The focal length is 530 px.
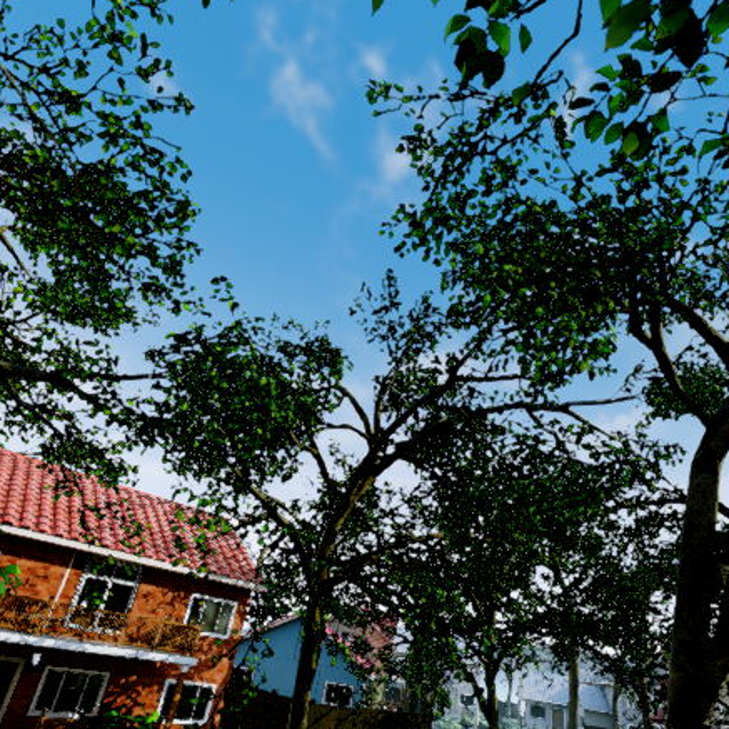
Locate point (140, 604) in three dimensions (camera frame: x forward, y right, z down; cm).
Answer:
(1926, -807, 885)

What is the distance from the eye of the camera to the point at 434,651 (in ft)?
38.1

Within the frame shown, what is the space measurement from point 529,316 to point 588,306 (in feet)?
3.10

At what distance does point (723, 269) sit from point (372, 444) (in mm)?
9666

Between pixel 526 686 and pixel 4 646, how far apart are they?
6815 cm

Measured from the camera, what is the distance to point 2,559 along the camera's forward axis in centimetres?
1726

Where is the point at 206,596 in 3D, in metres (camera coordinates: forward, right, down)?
(20.75, -6.19, 9.25)

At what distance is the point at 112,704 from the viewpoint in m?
17.8

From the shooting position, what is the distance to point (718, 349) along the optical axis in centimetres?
865

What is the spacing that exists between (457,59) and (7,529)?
20523 mm

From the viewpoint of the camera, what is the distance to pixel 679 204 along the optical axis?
688 centimetres

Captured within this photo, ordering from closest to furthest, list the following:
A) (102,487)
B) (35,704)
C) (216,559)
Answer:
(35,704) → (216,559) → (102,487)

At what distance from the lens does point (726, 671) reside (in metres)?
5.63

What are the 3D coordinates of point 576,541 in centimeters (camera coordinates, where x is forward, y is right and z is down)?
(2037, 854, 716)

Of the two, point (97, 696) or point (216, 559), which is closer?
point (97, 696)

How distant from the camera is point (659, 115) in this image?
52.0 inches

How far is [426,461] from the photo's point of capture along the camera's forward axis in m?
15.5

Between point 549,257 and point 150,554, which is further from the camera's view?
point 150,554

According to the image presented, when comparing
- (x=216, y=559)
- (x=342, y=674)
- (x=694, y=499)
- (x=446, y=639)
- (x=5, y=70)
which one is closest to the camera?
(x=694, y=499)

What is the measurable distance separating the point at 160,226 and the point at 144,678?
702 inches

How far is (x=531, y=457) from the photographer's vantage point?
10888 mm

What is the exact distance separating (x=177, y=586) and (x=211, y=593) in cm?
139

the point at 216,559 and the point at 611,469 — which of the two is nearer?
the point at 611,469
